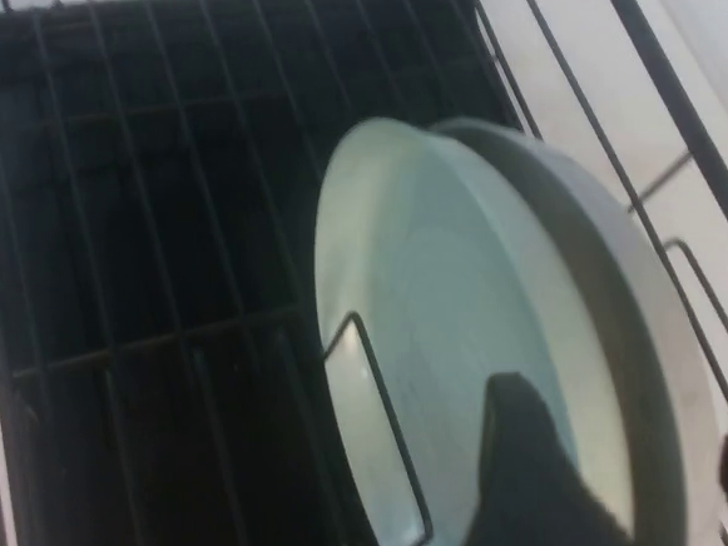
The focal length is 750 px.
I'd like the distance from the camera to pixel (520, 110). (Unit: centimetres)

47.7 centimetres.

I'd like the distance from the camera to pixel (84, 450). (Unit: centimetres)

33.5 centimetres.

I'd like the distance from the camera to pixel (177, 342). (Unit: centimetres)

35.8 centimetres.

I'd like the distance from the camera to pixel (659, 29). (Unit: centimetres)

36.8 centimetres.

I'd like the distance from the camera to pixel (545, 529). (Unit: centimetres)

7.2 centimetres.

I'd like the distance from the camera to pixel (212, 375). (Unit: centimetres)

35.5 centimetres.

